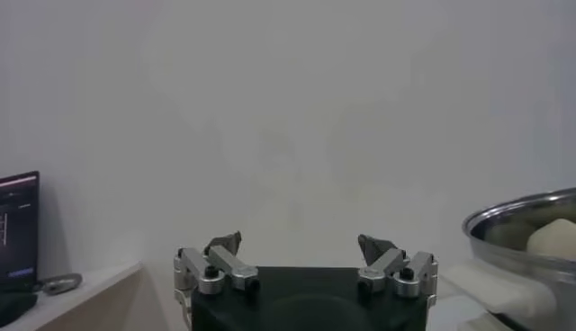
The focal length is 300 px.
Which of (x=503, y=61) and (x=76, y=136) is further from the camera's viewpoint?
(x=76, y=136)

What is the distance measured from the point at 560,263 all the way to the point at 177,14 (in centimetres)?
74.1

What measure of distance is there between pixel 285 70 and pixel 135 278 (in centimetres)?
56.9

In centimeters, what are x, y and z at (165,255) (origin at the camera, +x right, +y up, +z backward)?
(-27.6, -19.8, -65.5)

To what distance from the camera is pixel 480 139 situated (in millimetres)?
610

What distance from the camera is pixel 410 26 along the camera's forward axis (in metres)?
0.616

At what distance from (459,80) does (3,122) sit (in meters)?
1.017

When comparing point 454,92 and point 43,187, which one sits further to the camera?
point 43,187

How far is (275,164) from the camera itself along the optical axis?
0.640 metres

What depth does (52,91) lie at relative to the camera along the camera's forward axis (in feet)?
2.192

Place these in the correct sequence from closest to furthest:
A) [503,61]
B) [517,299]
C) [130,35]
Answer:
[517,299] < [503,61] < [130,35]

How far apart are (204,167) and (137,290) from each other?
1.043 feet

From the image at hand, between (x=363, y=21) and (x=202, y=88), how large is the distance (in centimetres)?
37.5

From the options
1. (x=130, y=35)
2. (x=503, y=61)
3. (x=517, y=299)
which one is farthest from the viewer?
(x=130, y=35)

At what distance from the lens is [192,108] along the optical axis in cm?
65.1

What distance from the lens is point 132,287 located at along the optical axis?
66.0cm

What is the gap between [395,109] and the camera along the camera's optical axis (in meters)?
0.622

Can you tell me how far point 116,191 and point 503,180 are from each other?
0.834 meters

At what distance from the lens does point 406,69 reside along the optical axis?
2.031 ft

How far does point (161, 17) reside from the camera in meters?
0.651

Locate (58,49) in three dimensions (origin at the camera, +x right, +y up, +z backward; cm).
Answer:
(-52.6, 26.7, -66.6)

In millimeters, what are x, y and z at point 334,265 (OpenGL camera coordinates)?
(96, -212, -634)
